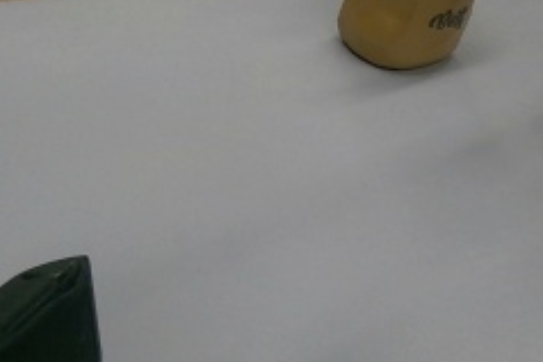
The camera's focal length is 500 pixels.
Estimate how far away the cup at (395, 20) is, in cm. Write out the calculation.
Real size ≈ 8.0 cm
Opposite edges: (338, 20), (466, 20)
Apparent size = 466 − 338 = 128 px
Depth = focal length × real size ÷ apparent size = 500 × 8.0 ÷ 128 = 31.2 cm
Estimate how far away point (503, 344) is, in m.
0.181
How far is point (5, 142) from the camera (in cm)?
22.8
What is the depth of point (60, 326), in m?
0.078
